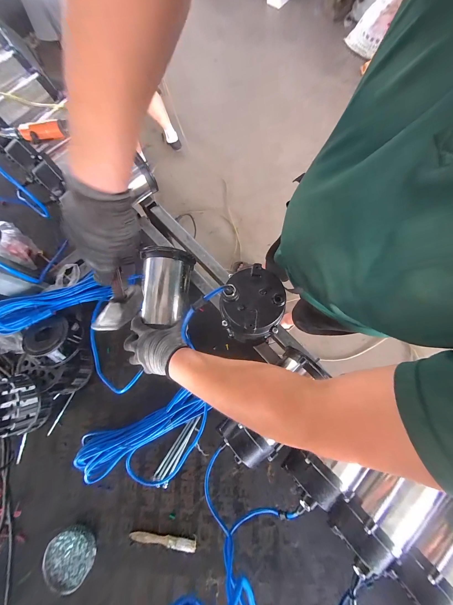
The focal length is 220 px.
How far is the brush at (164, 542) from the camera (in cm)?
50.6
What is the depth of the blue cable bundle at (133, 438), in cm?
53.5
